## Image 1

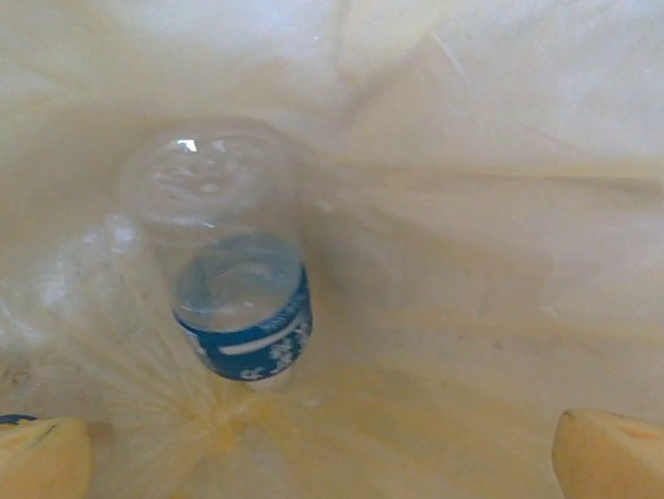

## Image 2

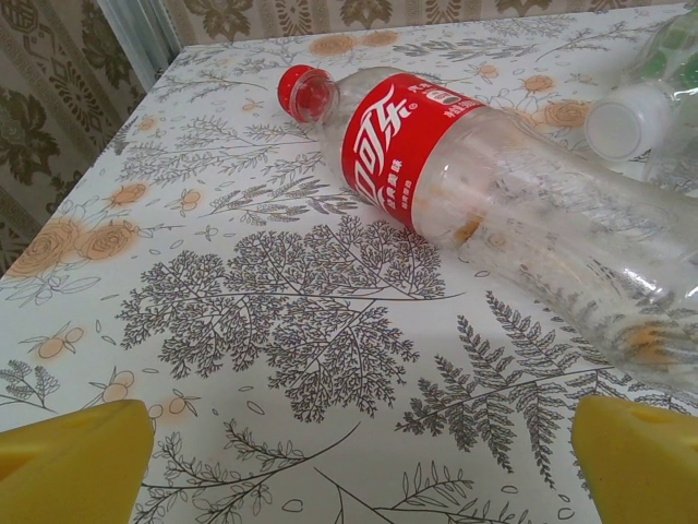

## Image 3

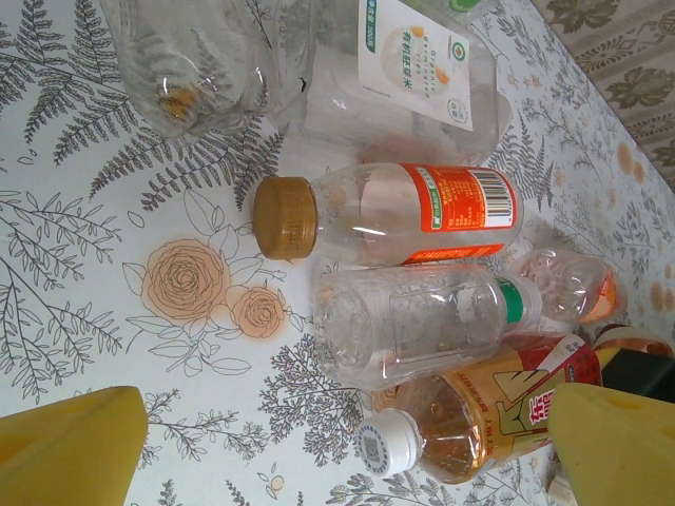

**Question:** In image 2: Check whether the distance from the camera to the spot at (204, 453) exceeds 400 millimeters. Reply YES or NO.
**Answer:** NO.

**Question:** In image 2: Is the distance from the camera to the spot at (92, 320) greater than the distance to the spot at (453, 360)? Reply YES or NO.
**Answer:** YES.

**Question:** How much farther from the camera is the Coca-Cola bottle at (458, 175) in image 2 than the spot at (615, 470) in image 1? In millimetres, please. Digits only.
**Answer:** 82

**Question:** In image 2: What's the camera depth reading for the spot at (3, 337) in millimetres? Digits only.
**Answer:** 206

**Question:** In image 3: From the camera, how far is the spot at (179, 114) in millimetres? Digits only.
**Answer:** 168

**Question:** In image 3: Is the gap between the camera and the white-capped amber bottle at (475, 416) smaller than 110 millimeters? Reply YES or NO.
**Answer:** NO.

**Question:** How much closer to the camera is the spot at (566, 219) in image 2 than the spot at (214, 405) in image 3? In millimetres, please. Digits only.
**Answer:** 55

